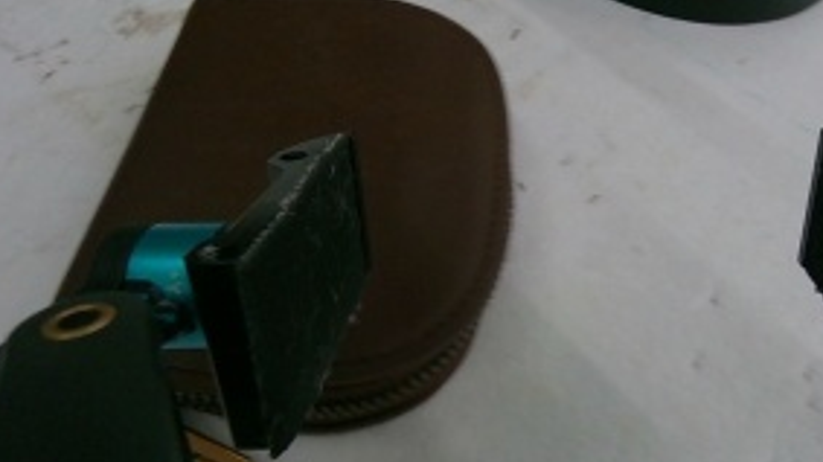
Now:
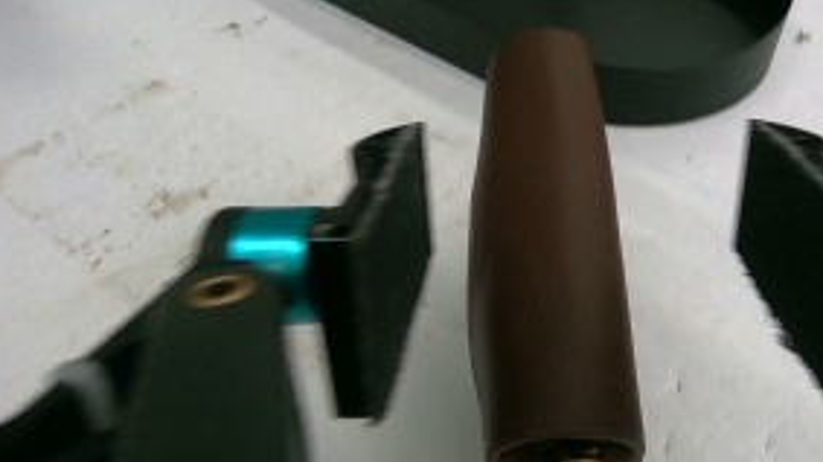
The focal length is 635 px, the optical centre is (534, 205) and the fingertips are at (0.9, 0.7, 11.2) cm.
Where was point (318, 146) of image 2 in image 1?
out of view
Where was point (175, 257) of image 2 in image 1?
[145, 82]
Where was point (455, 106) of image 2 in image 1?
out of view
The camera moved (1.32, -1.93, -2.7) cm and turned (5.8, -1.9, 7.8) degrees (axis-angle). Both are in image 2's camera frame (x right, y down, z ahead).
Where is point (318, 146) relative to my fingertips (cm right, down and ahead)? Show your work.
Match in image 1: out of view, so can't triangulate
Depth ~ 25.1 cm
Right of the camera = (x - centre x) * depth / focal length = (318 - 534) * 25.1 / 635 = -8.5 cm
Down from the camera = (y - centre y) * depth / focal length = (146 - 205) * 25.1 / 635 = -2.3 cm
Offset = (right, down, depth) - fingertips = (-8.5, -2.3, 25.1) - (0.9, 0.7, 11.2) = (-9.4, -3.0, 13.9) cm
Would closing now pinch that exact spot? no
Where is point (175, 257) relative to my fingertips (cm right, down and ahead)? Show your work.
Match in image 1: (145, 82)
Lens distortion: small
Corrected for the turn = (145, 82) rotated by (-5.8, 1.9, -7.8) degrees = (169, 200)
Parallax in y = 200 - 257 = -57 px
Pixels from centre = 200 - 205 = -5 px
Depth = (focal length * move down - pixels from centre * move ahead) / parallax = (635 * (-1.93) - (-5) * (-2.7)) / (-57) = (-1225.55 - 13.5) / (-57) = -1239.05 / (-57) = 21.7 cm
Right of the camera = (x - centre x) * depth / focal length = (175 - 534) * 21.7 / 635 = -12.3 cm
Down from the camera = (y - centre y) * depth / focal length = (257 - 205) * 21.7 / 635 = 1.8 cm
Offset = (right, down, depth) - fingertips = (-12.3, 1.8, 21.7) - (0.9, 0.7, 11.2) = (-13.2, 1.1, 10.5) cm
Would closing now pinch that exact spot? no
